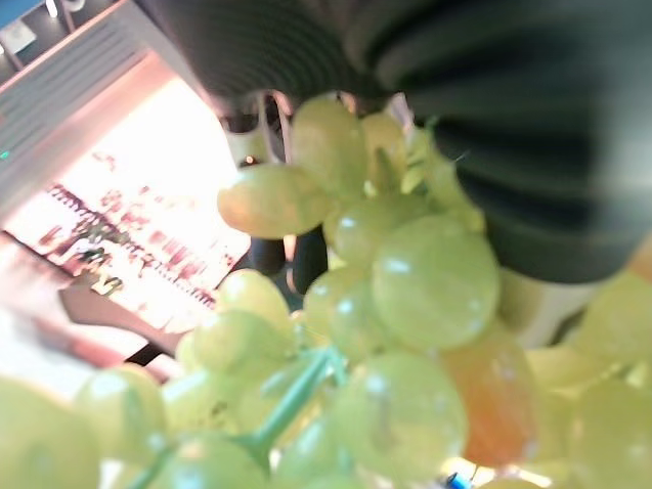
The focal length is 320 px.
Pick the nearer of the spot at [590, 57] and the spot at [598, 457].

the spot at [590, 57]

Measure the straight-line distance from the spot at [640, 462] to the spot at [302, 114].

11.5cm

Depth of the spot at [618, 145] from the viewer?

3.8cm

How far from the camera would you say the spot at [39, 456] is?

6.2cm

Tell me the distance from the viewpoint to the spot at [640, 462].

6.9cm

